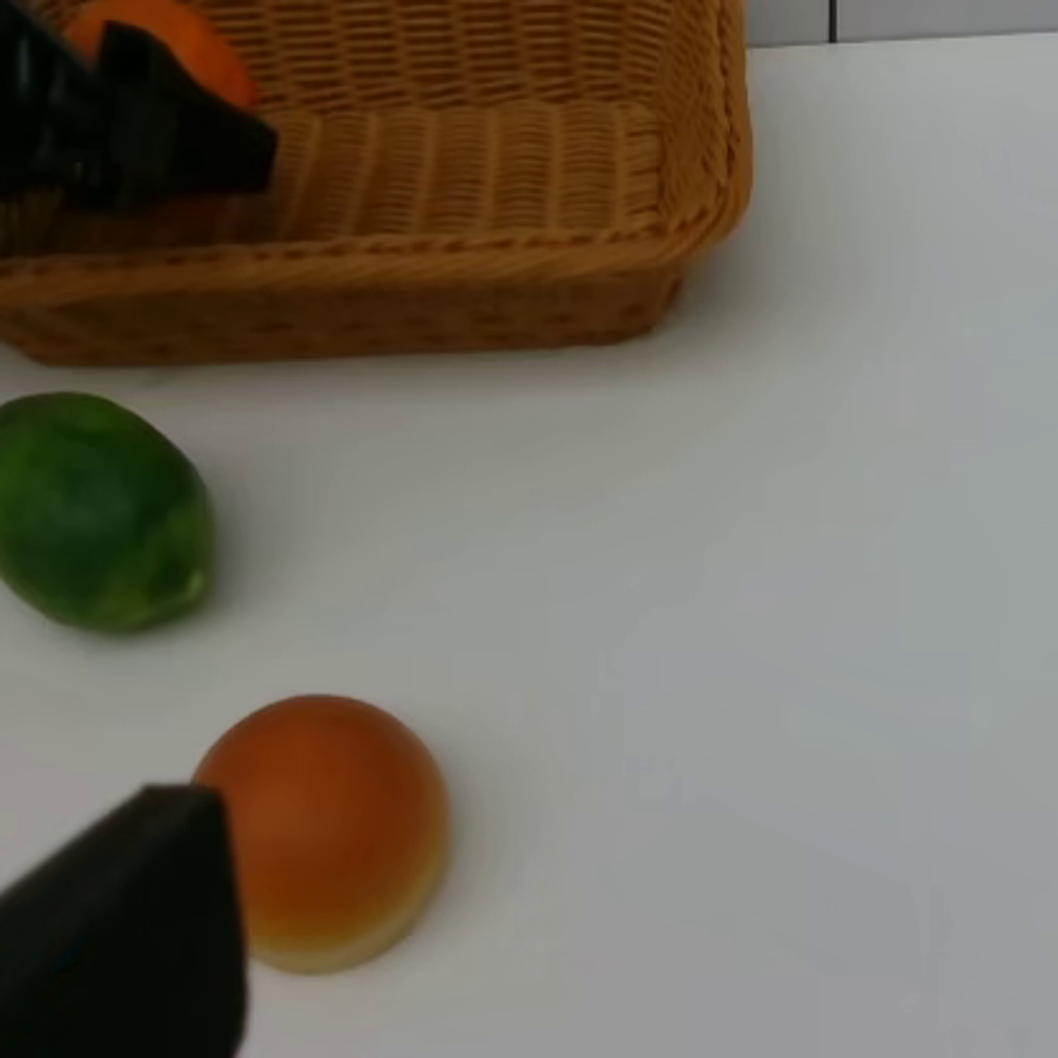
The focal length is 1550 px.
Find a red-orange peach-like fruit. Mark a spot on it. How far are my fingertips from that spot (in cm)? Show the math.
Where the fingertips would meet: pixel (775, 837), depth ≈ 12.0 cm
Red-orange peach-like fruit: pixel (324, 827), depth ≈ 37.5 cm
Ahead = object depth − fingertip depth = 37.5 − 12.0 = 25.5 cm
Right of the fingertips ≈ -10.3 cm
Down from the fingertips ≈ 6.0 cm
Total distance = √(ahead² + right² + down²) = √(25.5² + (-10.3)² + 6.0²) = 28.1 cm
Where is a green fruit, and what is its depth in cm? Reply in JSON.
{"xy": [80, 512], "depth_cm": 43.8}
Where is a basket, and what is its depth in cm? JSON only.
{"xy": [512, 143], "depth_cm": 64.0}
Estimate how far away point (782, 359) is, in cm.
54.8
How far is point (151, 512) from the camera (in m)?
0.447
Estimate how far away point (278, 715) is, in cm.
40.0
